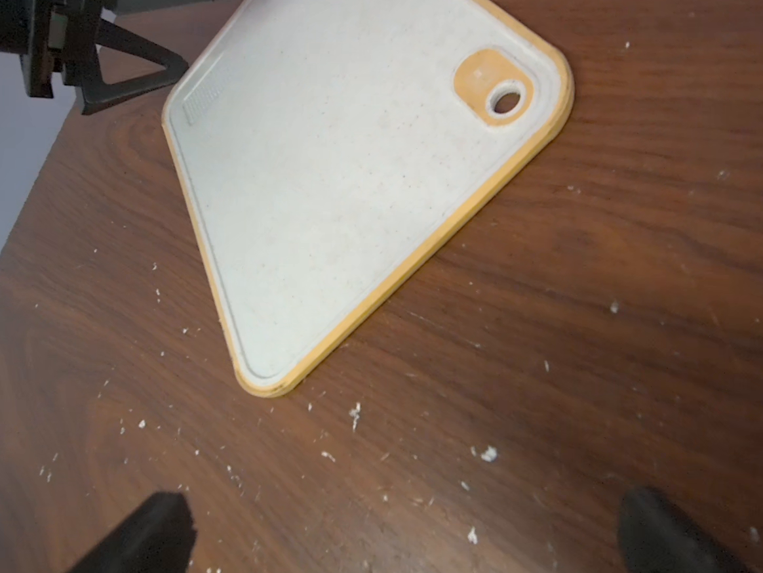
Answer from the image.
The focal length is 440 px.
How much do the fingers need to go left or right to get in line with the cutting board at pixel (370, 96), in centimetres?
left: 1.0
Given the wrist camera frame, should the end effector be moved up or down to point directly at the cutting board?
up
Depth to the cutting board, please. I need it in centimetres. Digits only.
23.4
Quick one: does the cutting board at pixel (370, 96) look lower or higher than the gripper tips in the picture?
higher
